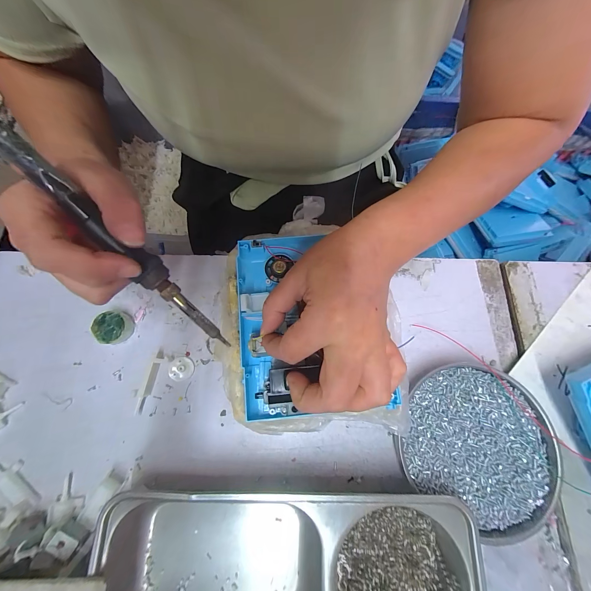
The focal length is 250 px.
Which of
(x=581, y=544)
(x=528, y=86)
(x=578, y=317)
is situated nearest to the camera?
(x=528, y=86)

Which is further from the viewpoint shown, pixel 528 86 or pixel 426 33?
pixel 528 86

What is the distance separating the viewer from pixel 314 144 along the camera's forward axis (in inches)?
8.83

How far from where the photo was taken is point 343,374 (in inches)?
5.98

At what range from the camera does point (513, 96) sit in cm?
19.9

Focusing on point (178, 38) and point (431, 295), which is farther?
point (431, 295)

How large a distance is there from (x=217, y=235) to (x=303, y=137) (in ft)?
0.606

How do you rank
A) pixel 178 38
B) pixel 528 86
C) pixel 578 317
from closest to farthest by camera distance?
1. pixel 178 38
2. pixel 528 86
3. pixel 578 317

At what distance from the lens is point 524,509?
20.8 cm

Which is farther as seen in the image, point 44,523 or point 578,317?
point 578,317

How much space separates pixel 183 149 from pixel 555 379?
43.1 centimetres

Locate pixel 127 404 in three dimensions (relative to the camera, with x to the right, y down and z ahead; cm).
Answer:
(-16.4, 10.6, 24.4)

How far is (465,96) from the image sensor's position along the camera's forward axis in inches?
9.32

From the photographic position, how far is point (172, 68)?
182 millimetres

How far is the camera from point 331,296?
0.507 feet

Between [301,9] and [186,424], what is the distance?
329 millimetres

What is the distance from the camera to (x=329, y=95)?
18.7 cm

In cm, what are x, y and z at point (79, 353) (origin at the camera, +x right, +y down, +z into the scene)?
(-22.2, 5.9, 25.6)

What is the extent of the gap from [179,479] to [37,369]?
180 mm

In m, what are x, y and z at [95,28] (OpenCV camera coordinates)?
(-0.139, -0.186, 0.174)

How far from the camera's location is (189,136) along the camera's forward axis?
0.734 feet

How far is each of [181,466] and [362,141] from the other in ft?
1.106
